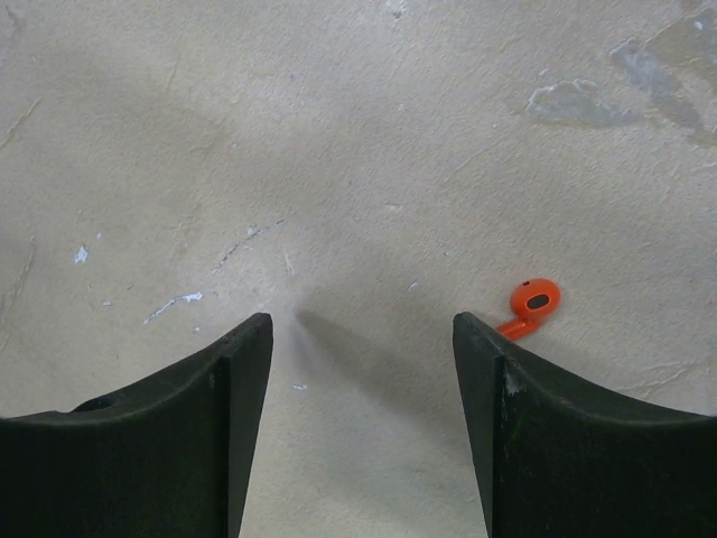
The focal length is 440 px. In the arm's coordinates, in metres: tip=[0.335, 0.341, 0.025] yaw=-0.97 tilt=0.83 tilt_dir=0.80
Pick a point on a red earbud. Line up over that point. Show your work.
Red earbud: at (536, 297)
Going straight down, the gripper lands at: (369, 316)
Gap right in the picture ≈ 0.055 m
Gap up in the picture ≈ 0.010 m
Picture right, in the arm's axes = (cos(yaw), sin(yaw)) = (cos(-0.97), sin(-0.97)) = (0.565, -0.825)
Picture up, in the arm's axes = (-sin(yaw), cos(yaw)) = (0.825, 0.565)
Move = gap right * picture right + gap up * picture up = 0.055 * (0.565, -0.825) + 0.010 * (0.825, 0.565) = (0.039, -0.040) m
Target = tip + move = (0.335, 0.341) + (0.039, -0.040) = (0.374, 0.301) m
Length of the move = sqrt(0.039^2 + (-0.040)^2) = 0.056 m
Lined up before the move (within 0.02 m)? 0.056 >= 0.02, so no
